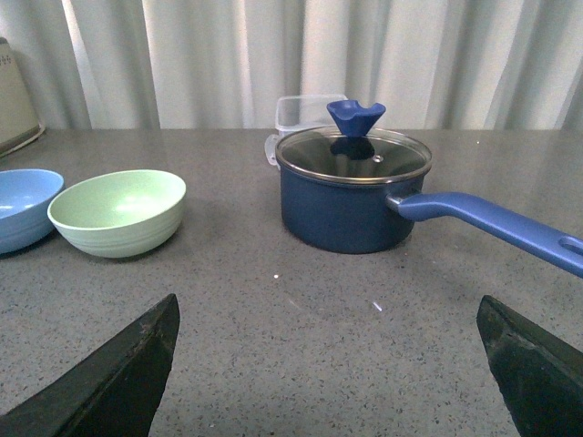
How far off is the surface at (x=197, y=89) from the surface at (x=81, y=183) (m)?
0.415

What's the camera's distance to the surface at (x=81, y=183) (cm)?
40.7

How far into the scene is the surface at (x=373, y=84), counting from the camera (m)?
0.749

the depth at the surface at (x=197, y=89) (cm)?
74.9

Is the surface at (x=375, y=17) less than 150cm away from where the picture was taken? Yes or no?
yes

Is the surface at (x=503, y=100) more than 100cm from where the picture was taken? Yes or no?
no

